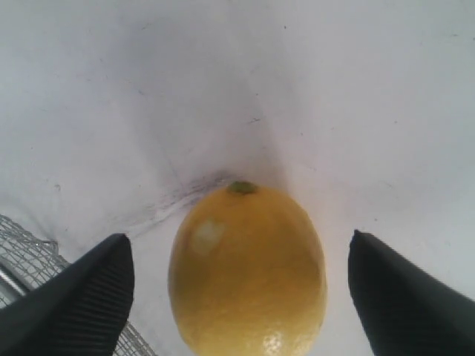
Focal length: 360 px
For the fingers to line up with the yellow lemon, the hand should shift 2 mm right.
